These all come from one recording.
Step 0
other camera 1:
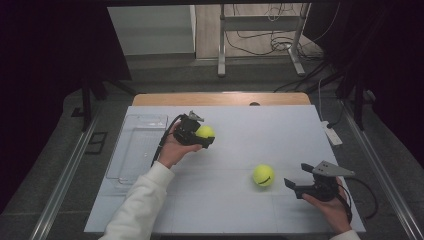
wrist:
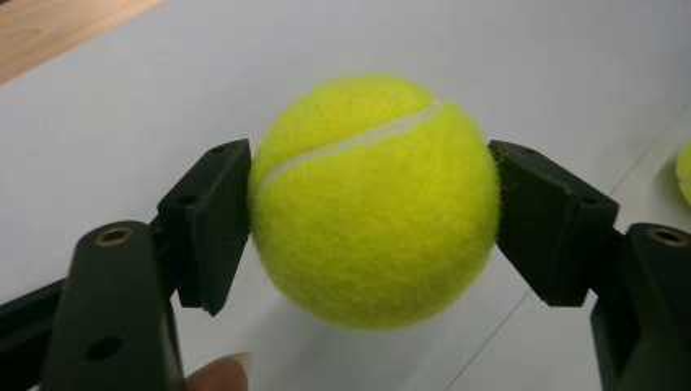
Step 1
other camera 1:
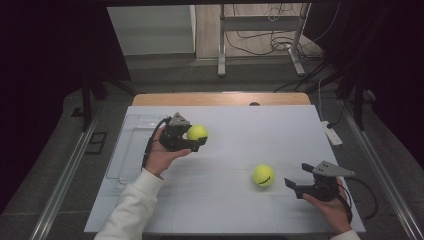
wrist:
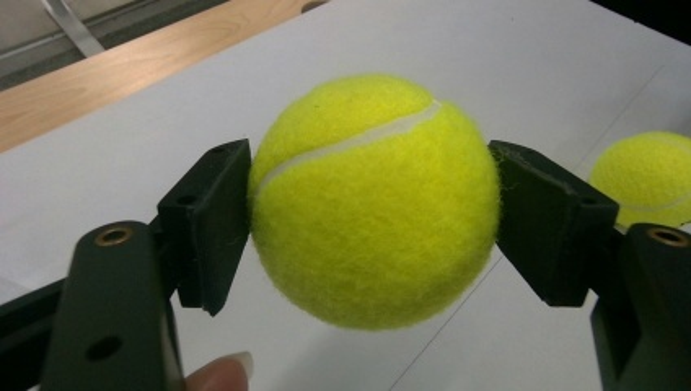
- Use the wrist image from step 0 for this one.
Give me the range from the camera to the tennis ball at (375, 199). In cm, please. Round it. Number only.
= 8
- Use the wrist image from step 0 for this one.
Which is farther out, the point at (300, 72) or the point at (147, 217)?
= point at (300, 72)
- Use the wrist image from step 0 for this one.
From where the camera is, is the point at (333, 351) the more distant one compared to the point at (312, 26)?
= No
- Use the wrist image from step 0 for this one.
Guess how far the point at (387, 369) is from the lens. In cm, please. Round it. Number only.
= 17
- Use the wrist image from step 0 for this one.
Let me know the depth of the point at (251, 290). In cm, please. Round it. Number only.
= 18
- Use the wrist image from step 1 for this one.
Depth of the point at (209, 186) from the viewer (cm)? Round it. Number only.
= 8
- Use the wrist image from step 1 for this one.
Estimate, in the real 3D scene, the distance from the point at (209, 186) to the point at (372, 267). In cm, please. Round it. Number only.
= 4
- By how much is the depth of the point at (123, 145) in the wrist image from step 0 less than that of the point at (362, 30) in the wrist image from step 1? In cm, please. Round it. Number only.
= 16
